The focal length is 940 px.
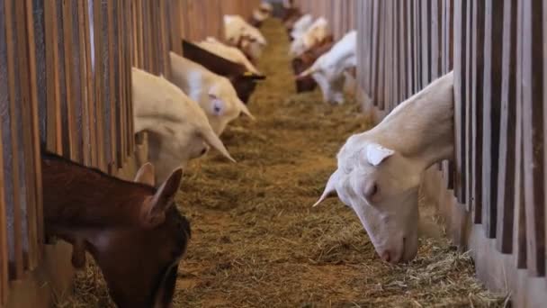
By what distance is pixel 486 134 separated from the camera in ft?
14.5

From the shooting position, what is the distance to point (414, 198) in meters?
4.98

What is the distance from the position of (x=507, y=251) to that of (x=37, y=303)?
210 centimetres

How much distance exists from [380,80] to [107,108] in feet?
12.5

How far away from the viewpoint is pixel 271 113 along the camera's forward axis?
11.8 meters

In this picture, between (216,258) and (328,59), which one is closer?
(216,258)

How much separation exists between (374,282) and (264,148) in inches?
175

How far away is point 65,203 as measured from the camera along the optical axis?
13.6ft

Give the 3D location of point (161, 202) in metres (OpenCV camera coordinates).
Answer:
(-0.47, 0.20, 3.90)

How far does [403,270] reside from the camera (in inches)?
200

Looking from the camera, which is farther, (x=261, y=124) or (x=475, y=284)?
(x=261, y=124)

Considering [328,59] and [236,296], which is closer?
[236,296]

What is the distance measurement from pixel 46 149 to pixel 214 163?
4.08 meters

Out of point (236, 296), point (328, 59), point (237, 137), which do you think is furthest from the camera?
point (328, 59)

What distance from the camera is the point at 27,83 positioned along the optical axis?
13.1ft

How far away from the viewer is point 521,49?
3824mm

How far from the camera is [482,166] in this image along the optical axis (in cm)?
457

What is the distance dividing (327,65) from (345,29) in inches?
73.0

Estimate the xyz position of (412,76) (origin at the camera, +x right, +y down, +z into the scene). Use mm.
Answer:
(1041, -583, 7023)

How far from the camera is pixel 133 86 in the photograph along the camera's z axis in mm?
6988

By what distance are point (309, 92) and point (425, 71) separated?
723 cm

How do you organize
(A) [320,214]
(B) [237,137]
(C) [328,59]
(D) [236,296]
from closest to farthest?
(D) [236,296]
(A) [320,214]
(B) [237,137]
(C) [328,59]

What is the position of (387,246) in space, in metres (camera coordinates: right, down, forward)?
(0.60, 0.49, 4.96)
